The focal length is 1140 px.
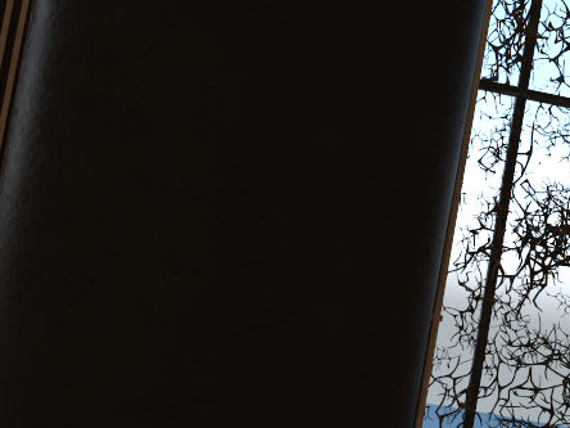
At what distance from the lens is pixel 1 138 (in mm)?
5979

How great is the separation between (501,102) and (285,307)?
6511 millimetres

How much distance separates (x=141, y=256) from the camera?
613 millimetres

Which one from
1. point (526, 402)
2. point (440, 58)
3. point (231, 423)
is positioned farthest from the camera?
point (526, 402)

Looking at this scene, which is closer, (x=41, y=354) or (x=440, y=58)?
(x=41, y=354)

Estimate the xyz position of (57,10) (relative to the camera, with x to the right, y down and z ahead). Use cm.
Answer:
(-13, -12, 67)

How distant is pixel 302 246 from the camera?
0.62m

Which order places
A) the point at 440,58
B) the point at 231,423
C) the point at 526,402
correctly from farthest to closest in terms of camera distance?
1. the point at 526,402
2. the point at 440,58
3. the point at 231,423

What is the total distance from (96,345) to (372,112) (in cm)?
20

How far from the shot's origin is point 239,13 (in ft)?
2.03

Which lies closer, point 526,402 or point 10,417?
point 10,417

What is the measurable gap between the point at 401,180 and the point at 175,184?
13 centimetres

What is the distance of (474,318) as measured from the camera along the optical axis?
22.6ft

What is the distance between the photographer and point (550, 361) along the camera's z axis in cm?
694

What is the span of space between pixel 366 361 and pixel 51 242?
190 mm

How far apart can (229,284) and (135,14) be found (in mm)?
159

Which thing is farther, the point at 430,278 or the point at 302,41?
the point at 430,278

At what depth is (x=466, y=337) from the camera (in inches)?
270

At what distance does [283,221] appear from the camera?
62 centimetres

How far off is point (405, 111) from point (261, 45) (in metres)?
0.09

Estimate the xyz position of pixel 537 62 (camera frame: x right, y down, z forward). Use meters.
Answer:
(1.54, -0.93, 7.00)

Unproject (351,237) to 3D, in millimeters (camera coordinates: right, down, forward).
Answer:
(37, 13, 635)

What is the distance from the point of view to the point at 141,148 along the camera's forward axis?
62 centimetres
